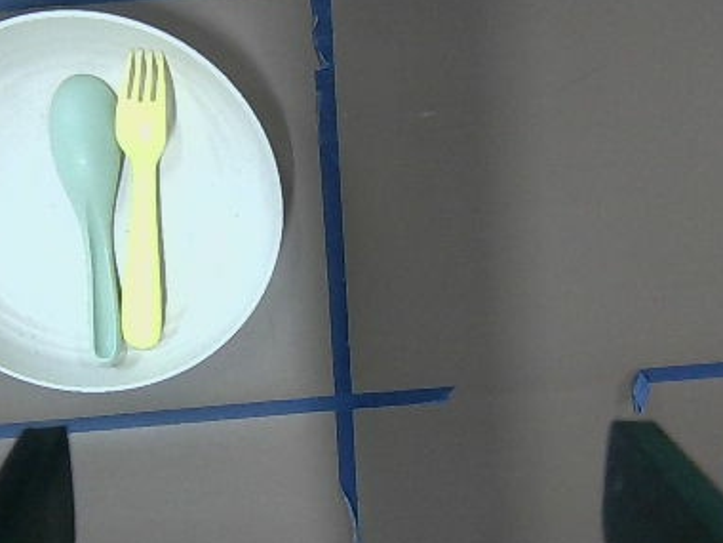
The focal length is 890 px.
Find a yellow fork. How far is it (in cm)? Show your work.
Location: (139, 126)
Endpoints: (141, 52), (141, 347)
Apparent span = 347 - 52 = 295 px
True span ~ 15.3 cm
Distance = focal length * true span / apparent span = 890 * 15.3 / 295 = 46.2 cm
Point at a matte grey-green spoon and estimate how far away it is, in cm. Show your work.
Location: (86, 147)
Endpoints: (78, 74), (107, 361)
Apparent span = sqrt((107 - 78)**2 + (361 - 74)**2) = 288 px
True span ~ 15.1 cm
Distance = focal length * true span / apparent span = 890 * 15.1 / 288 = 46.7 cm
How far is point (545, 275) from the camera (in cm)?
48.1
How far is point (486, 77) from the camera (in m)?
0.444
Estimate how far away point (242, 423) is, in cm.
51.0
